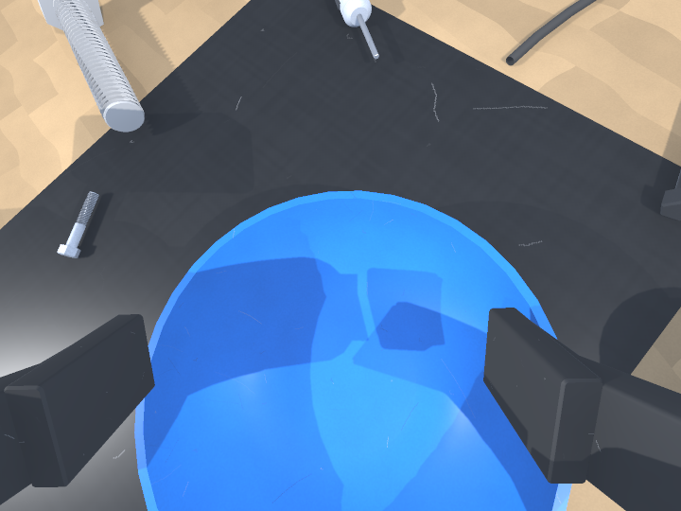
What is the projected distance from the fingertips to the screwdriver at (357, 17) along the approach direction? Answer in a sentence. Ignoring sideways offset, the screwdriver at (357, 17) is ahead of the fingertips along the gripper's axis by 12.2 cm.
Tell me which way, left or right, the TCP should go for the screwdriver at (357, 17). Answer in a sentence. Compared with the jaws, the screwdriver at (357, 17) is off to the right.
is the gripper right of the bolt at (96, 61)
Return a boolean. true
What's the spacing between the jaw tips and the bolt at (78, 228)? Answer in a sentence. The gap from the gripper tips to the bolt at (78, 228) is around 15.6 cm.
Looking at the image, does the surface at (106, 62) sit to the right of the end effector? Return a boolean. false
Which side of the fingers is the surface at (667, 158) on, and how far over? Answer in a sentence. Lining my fingers up with the surface at (667, 158) takes a sideways move of 14.8 cm to the right.
